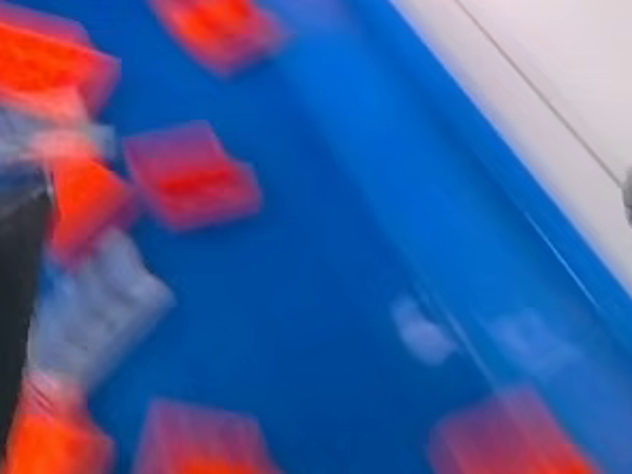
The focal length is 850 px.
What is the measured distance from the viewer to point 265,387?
23.5 cm

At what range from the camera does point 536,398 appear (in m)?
0.230

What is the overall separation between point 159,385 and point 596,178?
15.9 centimetres

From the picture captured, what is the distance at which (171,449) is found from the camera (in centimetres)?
22.0

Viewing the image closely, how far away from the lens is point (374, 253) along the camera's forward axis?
26.4cm

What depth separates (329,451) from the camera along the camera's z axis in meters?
0.225

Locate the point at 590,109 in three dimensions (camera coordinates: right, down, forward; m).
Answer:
(0.099, -0.047, 0.315)

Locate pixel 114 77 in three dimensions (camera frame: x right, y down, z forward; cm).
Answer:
(-7.1, -5.6, 28.7)

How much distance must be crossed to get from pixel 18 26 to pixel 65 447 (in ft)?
0.527

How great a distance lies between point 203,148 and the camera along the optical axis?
0.276 meters

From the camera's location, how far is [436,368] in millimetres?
242

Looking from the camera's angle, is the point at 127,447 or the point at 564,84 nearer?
the point at 127,447

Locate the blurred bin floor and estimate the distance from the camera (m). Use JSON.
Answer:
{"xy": [374, 244], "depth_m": 0.265}

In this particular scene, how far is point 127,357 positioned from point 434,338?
86 millimetres

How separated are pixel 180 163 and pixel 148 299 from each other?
0.165 ft

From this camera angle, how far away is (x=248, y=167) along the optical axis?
27.5 centimetres
